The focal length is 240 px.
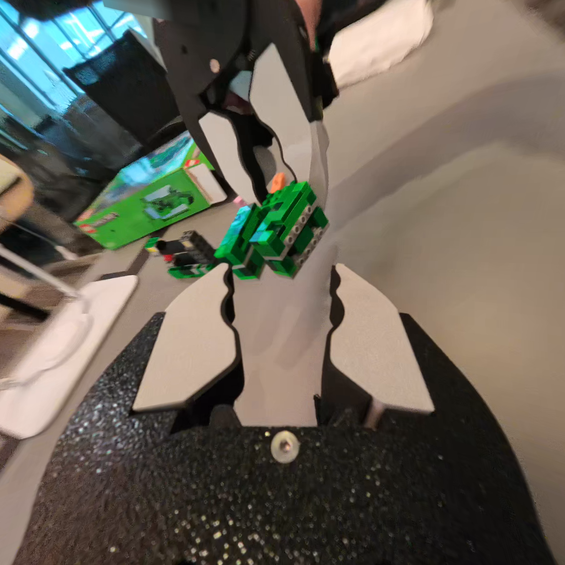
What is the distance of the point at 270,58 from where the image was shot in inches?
4.91

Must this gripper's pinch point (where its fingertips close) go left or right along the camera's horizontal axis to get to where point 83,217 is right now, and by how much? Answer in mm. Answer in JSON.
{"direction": "left", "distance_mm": 378}

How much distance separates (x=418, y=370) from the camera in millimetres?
70

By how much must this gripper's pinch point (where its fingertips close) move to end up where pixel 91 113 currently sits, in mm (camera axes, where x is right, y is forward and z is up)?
(-2288, 2702, 2021)

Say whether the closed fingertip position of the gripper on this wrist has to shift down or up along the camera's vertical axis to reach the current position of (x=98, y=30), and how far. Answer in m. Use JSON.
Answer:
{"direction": "up", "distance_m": 3.697}

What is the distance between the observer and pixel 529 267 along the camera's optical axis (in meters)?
0.160

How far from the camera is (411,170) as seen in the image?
0.260 m

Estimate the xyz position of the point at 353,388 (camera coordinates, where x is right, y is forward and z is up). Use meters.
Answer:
(0.020, 0.066, -0.030)

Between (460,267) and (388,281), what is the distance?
51mm

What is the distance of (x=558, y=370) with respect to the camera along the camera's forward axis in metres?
0.127

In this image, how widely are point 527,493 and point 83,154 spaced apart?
405.6 cm

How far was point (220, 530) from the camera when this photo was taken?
3.9 cm

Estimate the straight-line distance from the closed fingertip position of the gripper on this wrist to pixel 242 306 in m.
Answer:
0.121

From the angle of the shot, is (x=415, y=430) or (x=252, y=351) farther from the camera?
(x=252, y=351)

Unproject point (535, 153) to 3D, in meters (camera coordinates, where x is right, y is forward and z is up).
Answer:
(0.220, 0.206, 0.112)

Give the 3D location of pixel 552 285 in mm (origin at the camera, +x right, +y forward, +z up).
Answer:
(170, 149, -2)

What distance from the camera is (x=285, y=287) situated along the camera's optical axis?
9.51 inches

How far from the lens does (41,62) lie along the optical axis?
3.811 meters

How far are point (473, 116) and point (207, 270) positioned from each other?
1.159 feet

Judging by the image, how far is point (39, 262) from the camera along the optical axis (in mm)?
3049

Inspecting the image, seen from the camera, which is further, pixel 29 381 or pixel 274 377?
pixel 29 381

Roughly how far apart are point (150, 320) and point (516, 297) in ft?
0.691

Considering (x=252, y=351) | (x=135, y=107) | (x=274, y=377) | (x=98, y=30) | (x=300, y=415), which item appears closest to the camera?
(x=300, y=415)

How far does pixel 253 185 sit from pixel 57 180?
12.663 ft

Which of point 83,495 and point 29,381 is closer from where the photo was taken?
point 83,495

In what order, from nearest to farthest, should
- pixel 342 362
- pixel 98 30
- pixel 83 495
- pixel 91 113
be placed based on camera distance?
pixel 83 495 < pixel 342 362 < pixel 91 113 < pixel 98 30
